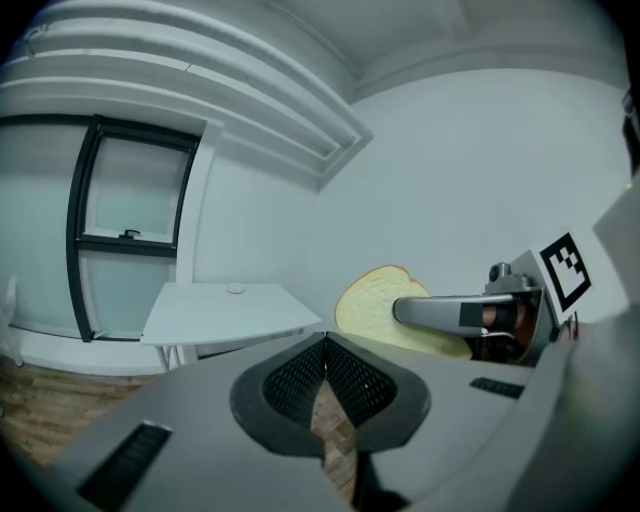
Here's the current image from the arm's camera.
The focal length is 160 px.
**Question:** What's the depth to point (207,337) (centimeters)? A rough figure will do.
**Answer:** 50 centimeters

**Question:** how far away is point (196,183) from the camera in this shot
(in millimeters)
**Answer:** 783 millimeters

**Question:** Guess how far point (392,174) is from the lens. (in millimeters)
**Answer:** 891 millimeters

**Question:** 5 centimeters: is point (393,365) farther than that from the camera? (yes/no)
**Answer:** yes

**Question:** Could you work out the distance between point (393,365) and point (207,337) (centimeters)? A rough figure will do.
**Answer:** 67 centimeters

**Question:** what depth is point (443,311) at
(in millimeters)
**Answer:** 106 millimeters

